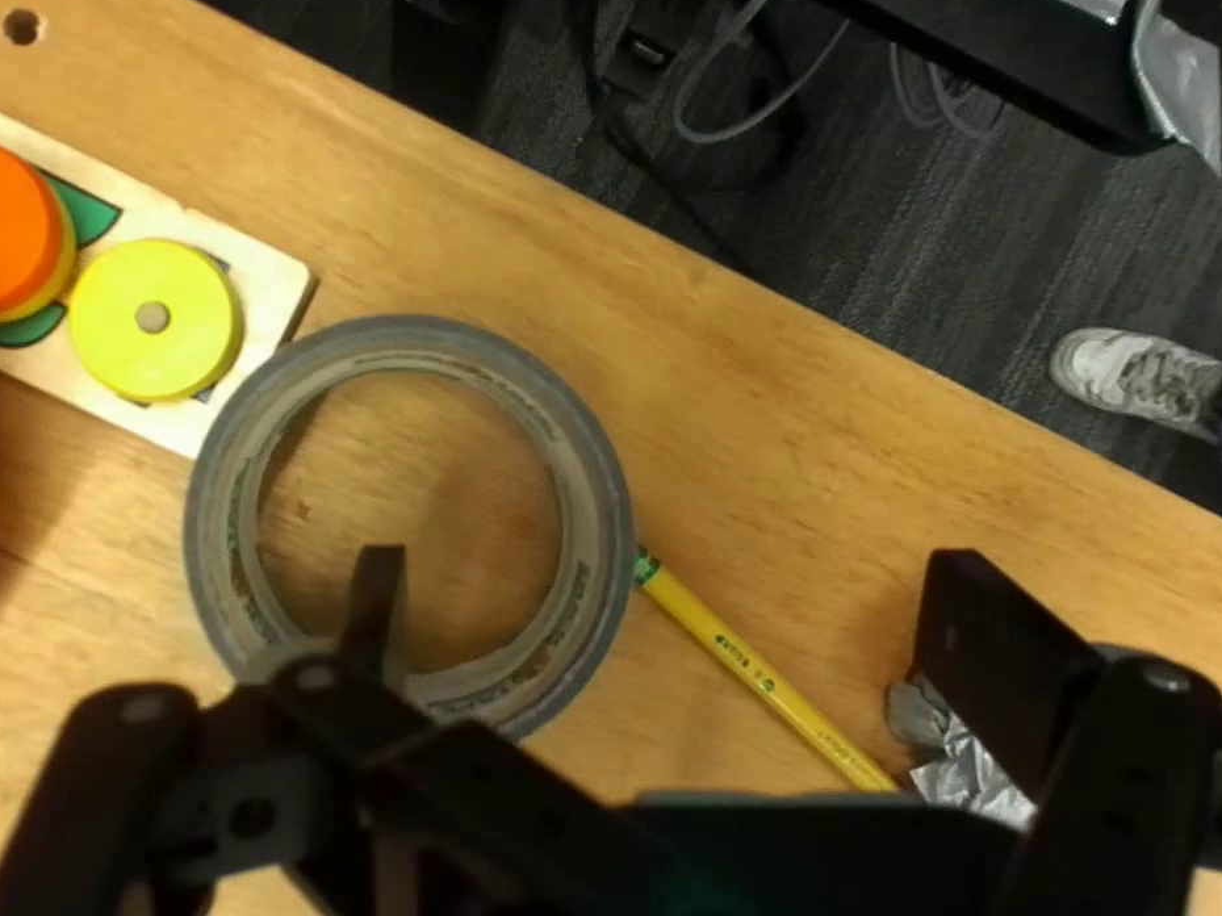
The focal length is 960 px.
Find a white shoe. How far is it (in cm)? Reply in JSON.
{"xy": [1126, 372], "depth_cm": 115.2}
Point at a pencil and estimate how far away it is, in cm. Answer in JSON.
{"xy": [781, 703], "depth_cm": 24.2}
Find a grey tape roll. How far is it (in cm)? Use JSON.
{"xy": [518, 684], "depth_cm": 20.4}
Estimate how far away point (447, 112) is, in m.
0.830
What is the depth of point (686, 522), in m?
0.248
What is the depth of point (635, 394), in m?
0.247
